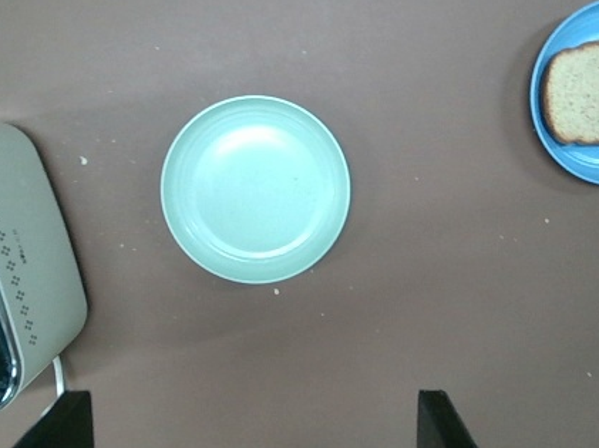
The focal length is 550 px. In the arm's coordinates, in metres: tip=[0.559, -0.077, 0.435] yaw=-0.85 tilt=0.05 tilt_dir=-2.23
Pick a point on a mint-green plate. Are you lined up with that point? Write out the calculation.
Mint-green plate: at (255, 188)
Going straight down, the gripper lands at: (278, 195)
Error right in the image ≈ -0.025 m
Error up in the image ≈ 0.008 m
Image right, in the arm's axes = (cos(yaw), sin(yaw)) = (cos(-0.85), sin(-0.85)) = (0.660, -0.751)
Image up, in the arm's axes = (-sin(yaw), cos(yaw)) = (0.751, 0.660)
Move = error right × image right + error up × image up = -0.025 × (0.660, -0.751) + 0.008 × (0.751, 0.660) = (-0.010, 0.024) m
Target = tip + move = (0.559, -0.077) + (-0.010, 0.024) = (0.549, -0.053) m
Distance to move = √((-0.010)² + 0.024²) = 0.026 m
Lined up (within 0.02 m)? 0.026 ≥ 0.02, so no
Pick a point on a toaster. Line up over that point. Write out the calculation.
Toaster: at (32, 259)
Going straight down, the gripper lands at: (278, 195)
Error right in the image ≈ -0.223 m
Error up in the image ≈ -0.041 m
Image right, in the arm's axes = (cos(yaw), sin(yaw)) = (cos(-0.85), sin(-0.85)) = (0.660, -0.751)
Image up, in the arm's axes = (-sin(yaw), cos(yaw)) = (0.751, 0.660)
Move = error right × image right + error up × image up = -0.223 × (0.660, -0.751) + (-0.041) × (0.751, 0.660) = (-0.178, 0.140) m
Target = tip + move = (0.559, -0.077) + (-0.178, 0.140) = (0.381, 0.063) m
Distance to move = √((-0.178)² + 0.140²) = 0.226 m
Lined up to begin with (within 0.02 m)? 0.226 ≥ 0.02, so no
